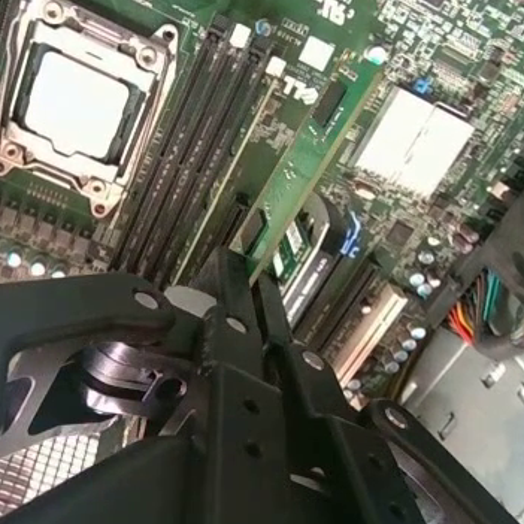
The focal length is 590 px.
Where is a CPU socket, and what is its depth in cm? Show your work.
Position in the image: (85, 82)
Endpoints: (40, 177), (108, 19)
Size in pixels = √((108 - 40)² + (177 - 19)²) = 172 px
Actual size ≈ 8.3 cm
Distance from the camera = focal length × actual size / size in pixels = 590 × 8.3 / 172 = 28.5 cm
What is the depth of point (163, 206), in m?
0.31
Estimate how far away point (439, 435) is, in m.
0.32
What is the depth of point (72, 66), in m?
0.28
